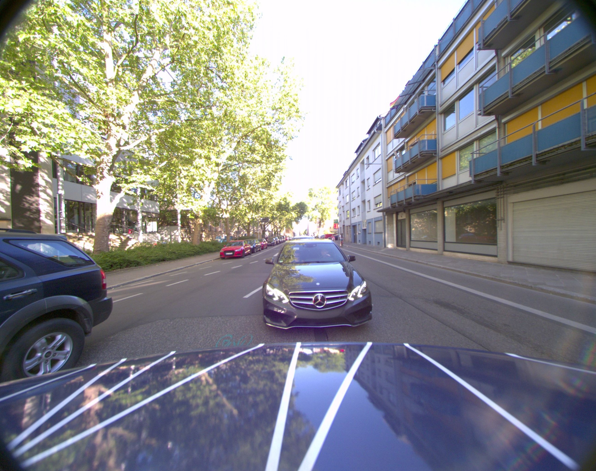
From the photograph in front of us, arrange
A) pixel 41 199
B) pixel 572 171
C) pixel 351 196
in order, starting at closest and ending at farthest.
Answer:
pixel 572 171 < pixel 41 199 < pixel 351 196

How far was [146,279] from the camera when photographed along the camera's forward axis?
9.22 meters

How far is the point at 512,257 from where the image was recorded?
870 cm

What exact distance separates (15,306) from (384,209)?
75.3ft

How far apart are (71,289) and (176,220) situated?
40064mm

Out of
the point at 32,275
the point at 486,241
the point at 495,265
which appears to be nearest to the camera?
the point at 32,275

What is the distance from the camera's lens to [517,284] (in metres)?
6.44

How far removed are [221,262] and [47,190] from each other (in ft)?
40.2

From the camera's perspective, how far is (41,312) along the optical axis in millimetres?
2229

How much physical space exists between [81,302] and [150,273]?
29.8 ft

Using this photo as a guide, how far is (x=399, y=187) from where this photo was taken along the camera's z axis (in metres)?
18.5

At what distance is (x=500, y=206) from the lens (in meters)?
9.06

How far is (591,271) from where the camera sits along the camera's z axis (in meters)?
6.35

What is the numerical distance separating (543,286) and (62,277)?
1071cm

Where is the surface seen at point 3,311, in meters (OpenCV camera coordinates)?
(-2.77, 0.69, 1.96)

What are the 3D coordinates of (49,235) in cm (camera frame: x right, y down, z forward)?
(-1664, -14, 1394)

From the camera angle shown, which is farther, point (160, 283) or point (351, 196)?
point (351, 196)

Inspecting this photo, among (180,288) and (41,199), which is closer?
(180,288)

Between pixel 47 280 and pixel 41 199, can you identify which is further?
pixel 41 199

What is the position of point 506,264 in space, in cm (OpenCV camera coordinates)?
(880, 114, 887)

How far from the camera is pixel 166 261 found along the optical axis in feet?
44.3

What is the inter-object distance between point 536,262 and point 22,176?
26488 mm

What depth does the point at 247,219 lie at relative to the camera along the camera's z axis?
37.7 meters
